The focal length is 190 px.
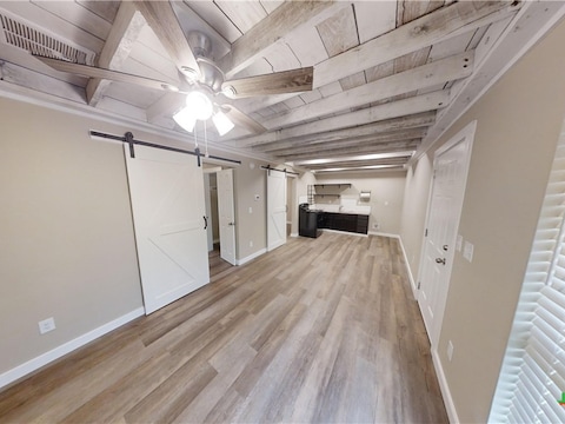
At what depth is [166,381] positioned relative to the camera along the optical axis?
1525 millimetres

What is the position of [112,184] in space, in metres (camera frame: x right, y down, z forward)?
(-1.79, -0.29, 1.88)

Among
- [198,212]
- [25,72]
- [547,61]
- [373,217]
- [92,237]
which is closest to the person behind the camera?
[547,61]

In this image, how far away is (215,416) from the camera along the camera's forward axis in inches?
51.8

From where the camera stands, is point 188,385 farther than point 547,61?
Yes

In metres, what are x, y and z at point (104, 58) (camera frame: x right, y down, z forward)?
(-1.11, -0.95, 1.11)

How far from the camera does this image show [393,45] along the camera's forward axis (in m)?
1.12

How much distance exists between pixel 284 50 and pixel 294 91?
373mm

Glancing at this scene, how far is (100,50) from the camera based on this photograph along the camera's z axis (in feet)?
3.86

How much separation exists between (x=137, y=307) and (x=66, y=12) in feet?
8.57

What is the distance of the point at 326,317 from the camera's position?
2.34 m

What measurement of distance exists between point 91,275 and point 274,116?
8.41 feet

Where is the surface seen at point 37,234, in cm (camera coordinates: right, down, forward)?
(-208, 19, 148)

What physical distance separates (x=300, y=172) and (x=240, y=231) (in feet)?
9.76

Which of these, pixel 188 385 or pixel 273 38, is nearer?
pixel 273 38

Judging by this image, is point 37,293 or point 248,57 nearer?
point 248,57

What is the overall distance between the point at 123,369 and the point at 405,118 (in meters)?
3.83

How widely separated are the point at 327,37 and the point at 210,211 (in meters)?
3.97

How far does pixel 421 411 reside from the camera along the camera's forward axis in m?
1.43

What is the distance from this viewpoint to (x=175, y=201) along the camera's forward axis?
8.00 ft

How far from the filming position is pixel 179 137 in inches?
95.7

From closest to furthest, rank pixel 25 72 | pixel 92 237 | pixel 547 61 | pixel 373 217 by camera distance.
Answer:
1. pixel 547 61
2. pixel 25 72
3. pixel 92 237
4. pixel 373 217

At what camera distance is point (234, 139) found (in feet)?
9.53
